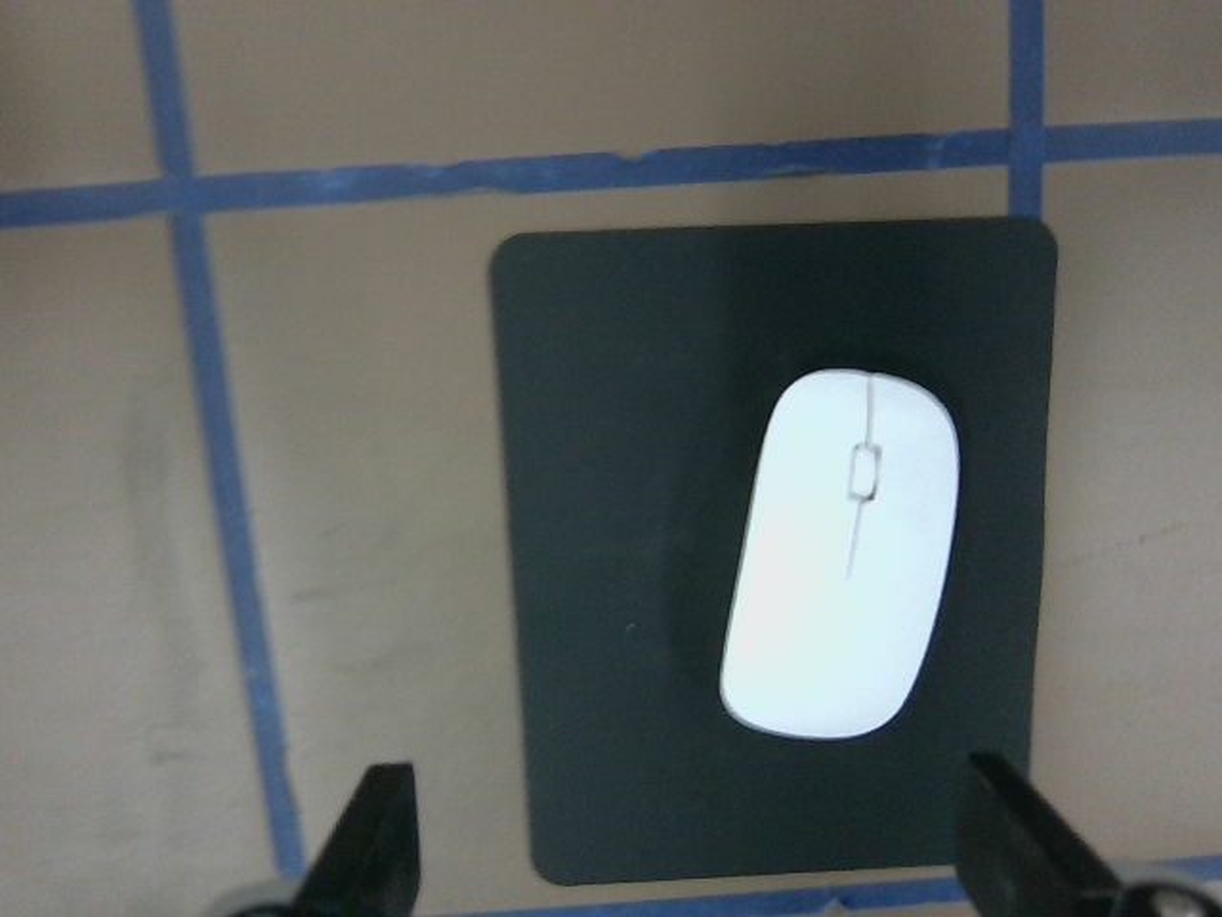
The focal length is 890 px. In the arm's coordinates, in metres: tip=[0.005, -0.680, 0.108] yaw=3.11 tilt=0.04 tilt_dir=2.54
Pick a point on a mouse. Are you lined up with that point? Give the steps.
Mouse: at (854, 495)
Where the gripper would land: (641, 597)
Offset right in the image ~ 0.059 m
Offset up in the image ~ 0.034 m
Image right, in the arm's axes = (cos(yaw), sin(yaw)) = (cos(3.11), sin(3.11)) = (-1.000, 0.032)
Image up, in the arm's axes = (-sin(yaw), cos(yaw)) = (-0.032, -1.000)
Move = offset right * image right + offset up * image up = 0.059 * (-1.000, 0.032) + 0.034 * (-0.032, -1.000) = (-0.060, -0.032) m
Target = tip + move = (0.005, -0.680) + (-0.060, -0.032) = (-0.055, -0.712) m
Length of the move = sqrt((-0.060)**2 + (-0.032)**2) = 0.068 m
Lined up (within 0.02 m)? 0.068 >= 0.02, so no
